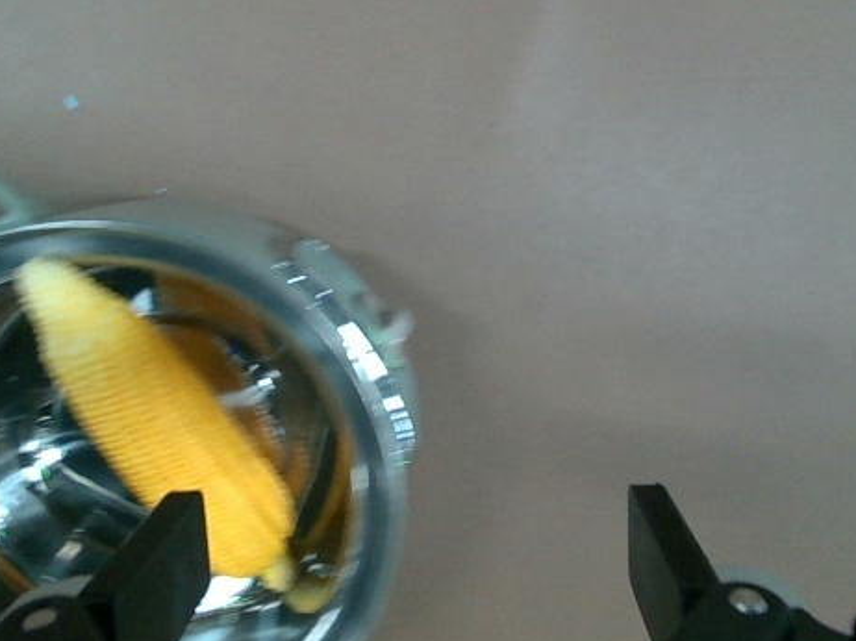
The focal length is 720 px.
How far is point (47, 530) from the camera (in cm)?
36.9
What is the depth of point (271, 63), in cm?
40.8
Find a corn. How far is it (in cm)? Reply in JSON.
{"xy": [152, 415], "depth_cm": 27.9}
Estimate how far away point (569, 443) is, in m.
0.447
